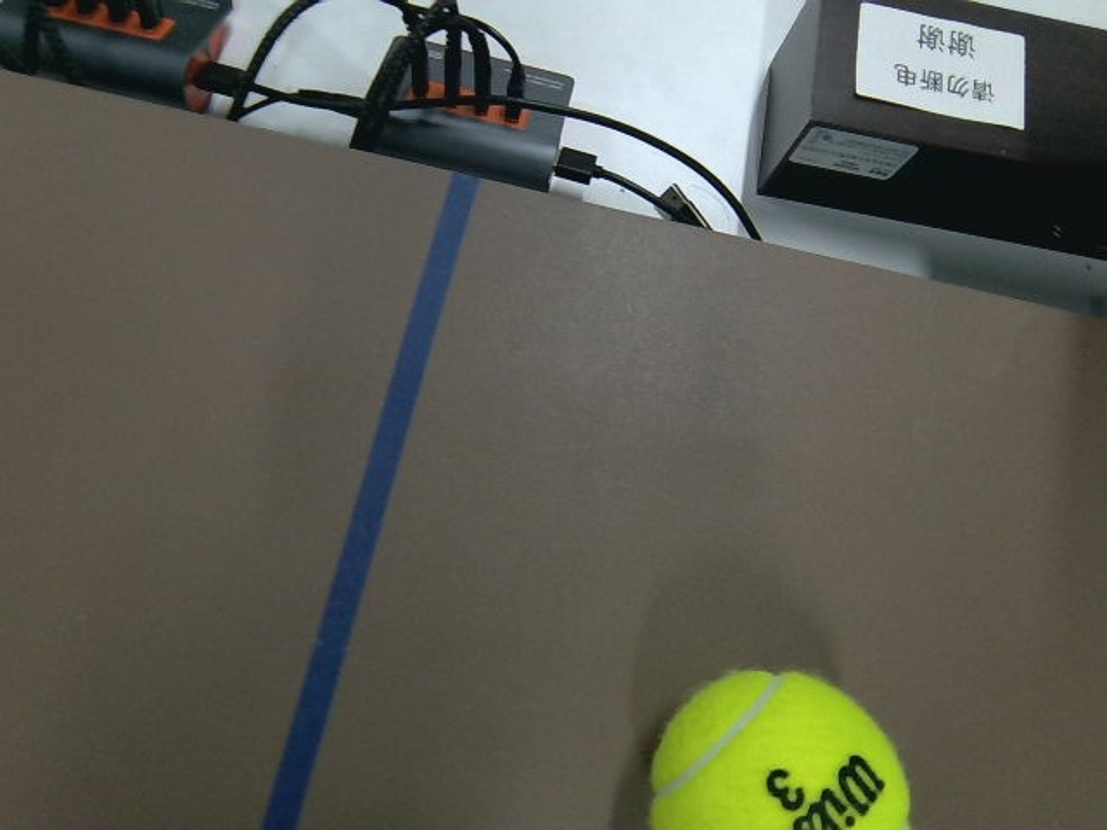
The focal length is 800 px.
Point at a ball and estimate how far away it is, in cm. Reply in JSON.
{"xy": [767, 751], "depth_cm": 19.4}
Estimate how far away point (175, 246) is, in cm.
26.0
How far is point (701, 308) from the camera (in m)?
0.275
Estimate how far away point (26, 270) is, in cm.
25.3
